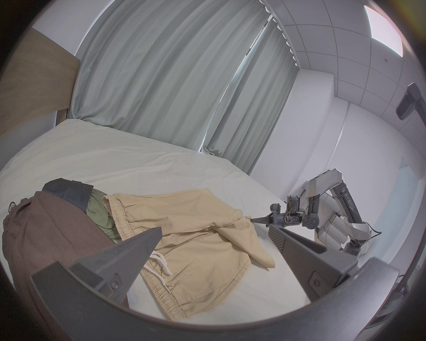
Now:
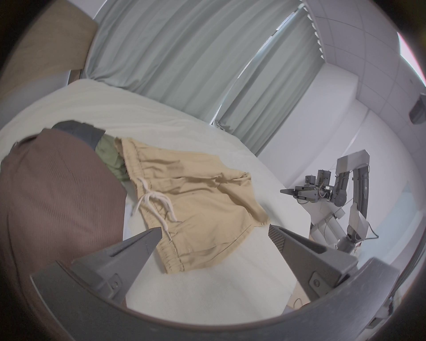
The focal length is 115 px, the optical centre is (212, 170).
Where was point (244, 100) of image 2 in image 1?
[229, 123]
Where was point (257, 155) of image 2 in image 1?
[249, 173]
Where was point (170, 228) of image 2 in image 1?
[168, 282]
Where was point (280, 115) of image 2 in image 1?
[265, 130]
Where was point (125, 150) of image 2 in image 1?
[113, 211]
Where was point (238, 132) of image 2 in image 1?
[227, 153]
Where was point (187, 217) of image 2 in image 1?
[182, 267]
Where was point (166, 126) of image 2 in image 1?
[154, 166]
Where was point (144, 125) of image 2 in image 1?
[131, 169]
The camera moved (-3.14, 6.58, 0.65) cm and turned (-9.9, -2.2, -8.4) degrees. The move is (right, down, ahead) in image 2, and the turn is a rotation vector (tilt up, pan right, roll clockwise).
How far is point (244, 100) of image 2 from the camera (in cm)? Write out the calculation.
In image 1: (229, 123)
Lens distortion: too large to triangulate
Depth ≈ 130.6 cm
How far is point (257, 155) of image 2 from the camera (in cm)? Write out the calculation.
In image 1: (249, 173)
Lens distortion: small
With the camera's turn undone = (249, 173) rotated by (9.9, 2.2, 8.4) degrees = (255, 159)
Shift in y = 159 - 155 = 4 px, too small to triangulate
Depth ≈ 227.1 cm
